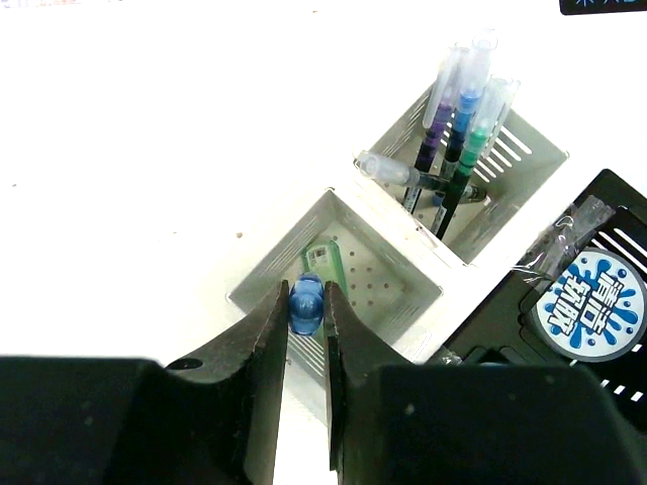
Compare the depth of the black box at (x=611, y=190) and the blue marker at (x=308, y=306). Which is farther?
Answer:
It's the black box.
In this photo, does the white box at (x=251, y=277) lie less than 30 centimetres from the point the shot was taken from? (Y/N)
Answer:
Y
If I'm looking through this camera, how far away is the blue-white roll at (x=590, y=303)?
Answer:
It's roughly 21.8 centimetres from the lens.
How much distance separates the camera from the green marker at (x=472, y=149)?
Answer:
That's 21.2 centimetres.
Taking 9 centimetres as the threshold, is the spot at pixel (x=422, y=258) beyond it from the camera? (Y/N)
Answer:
Y
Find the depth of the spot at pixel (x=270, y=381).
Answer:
9.0 centimetres or so.
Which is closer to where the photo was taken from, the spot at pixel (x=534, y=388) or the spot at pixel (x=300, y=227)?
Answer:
Looks like the spot at pixel (x=534, y=388).
